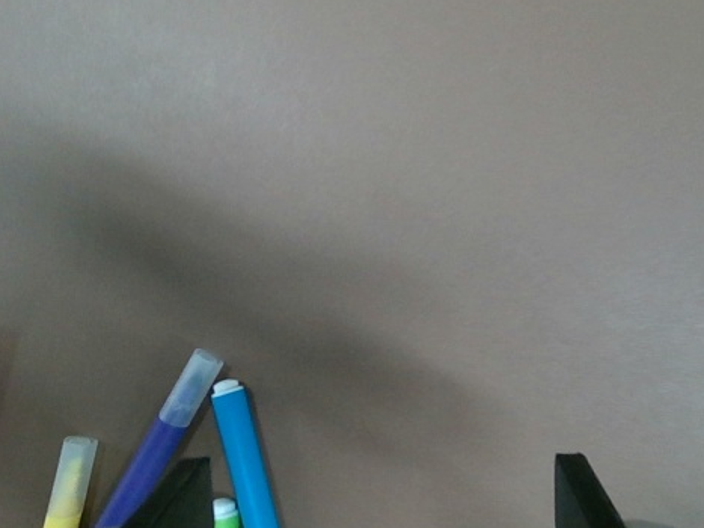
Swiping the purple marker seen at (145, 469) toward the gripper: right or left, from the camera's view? right
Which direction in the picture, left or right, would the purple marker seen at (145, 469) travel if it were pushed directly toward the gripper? right
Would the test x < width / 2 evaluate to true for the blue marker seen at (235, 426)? yes
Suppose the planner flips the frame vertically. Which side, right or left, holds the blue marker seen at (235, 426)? left
